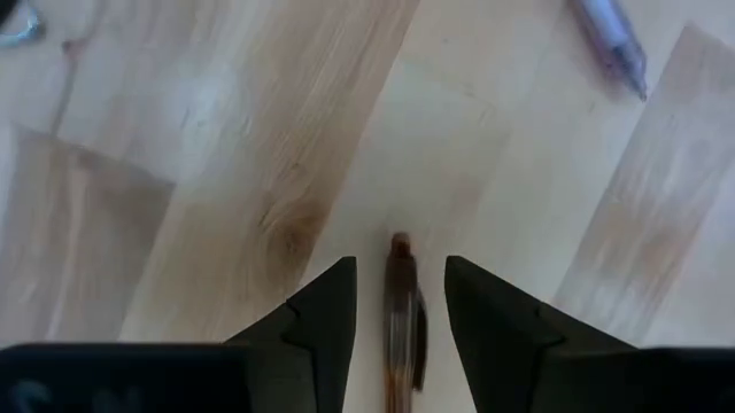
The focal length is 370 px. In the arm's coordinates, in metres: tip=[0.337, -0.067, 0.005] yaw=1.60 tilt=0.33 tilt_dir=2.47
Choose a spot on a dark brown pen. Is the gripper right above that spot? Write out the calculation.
Dark brown pen: pixel (404, 327)
Spot straight below the gripper: (396, 267)
Offset right in the image ≈ 0.003 m
Offset up in the image ≈ -0.020 m
Image right, in the arm's axes = (cos(yaw), sin(yaw)) = (cos(1.60), sin(1.60)) = (-0.029, 1.000)
Image up, in the arm's axes = (-sin(yaw), cos(yaw)) = (-1.000, -0.029)
Move = offset right * image right + offset up * image up = 0.003 * (-0.029, 1.000) + (-0.020) * (-1.000, -0.029) = (0.020, 0.004) m
Goal = tip + move = (0.337, -0.067) + (0.020, 0.004) = (0.357, -0.063) m
Distance to move = sqrt(0.020^2 + 0.004^2) = 0.02040 m
Lined up (within 0.02 m)? 0.02040 >= 0.02, so no
